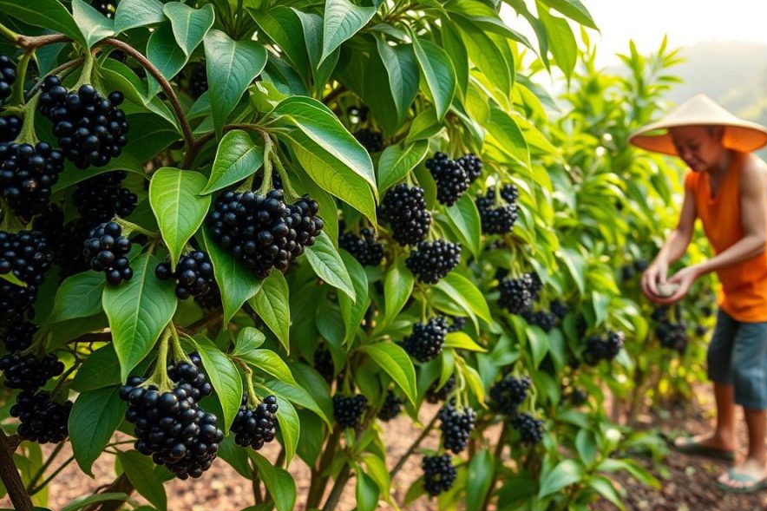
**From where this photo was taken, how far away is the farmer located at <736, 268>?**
2.75 m

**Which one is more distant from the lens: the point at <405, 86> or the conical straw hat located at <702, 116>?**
the conical straw hat located at <702, 116>

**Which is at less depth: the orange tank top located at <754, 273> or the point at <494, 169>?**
the point at <494, 169>

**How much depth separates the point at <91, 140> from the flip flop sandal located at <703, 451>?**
1.98 m

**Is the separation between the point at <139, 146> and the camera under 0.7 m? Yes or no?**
no

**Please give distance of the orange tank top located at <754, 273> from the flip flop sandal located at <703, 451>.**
0.82 m

